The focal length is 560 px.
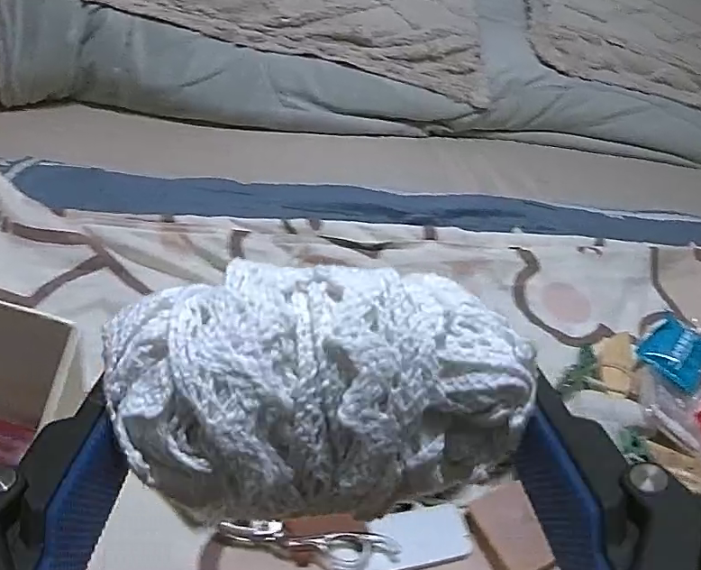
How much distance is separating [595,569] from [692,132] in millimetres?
981

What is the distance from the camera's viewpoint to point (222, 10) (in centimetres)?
67.3

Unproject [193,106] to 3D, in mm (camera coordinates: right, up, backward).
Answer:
(-207, 233, -686)

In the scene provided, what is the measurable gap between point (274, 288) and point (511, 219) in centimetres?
51.1

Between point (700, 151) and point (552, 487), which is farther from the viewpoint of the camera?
point (700, 151)

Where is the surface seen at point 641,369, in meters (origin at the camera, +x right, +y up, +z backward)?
(0.240, -0.075, -0.412)

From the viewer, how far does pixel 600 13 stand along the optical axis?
0.80 metres

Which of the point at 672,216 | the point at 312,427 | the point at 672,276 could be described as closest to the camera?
the point at 312,427

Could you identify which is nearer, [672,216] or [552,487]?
[552,487]

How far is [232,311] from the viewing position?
3.48 inches

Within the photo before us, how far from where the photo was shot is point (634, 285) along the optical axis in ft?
1.71

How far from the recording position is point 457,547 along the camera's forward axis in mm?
304

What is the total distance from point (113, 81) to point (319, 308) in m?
0.69

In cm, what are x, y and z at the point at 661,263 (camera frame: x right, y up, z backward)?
(34.4, 1.5, -54.4)

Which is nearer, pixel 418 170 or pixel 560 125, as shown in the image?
pixel 418 170

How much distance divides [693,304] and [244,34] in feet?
2.15

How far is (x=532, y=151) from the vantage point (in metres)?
0.79

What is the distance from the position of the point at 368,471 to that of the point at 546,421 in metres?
0.03

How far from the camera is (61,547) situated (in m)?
0.07

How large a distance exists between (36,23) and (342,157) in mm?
452

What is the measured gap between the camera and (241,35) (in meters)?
0.69

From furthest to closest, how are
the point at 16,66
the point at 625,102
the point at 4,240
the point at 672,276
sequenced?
the point at 625,102 → the point at 16,66 → the point at 672,276 → the point at 4,240

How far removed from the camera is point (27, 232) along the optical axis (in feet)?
1.38
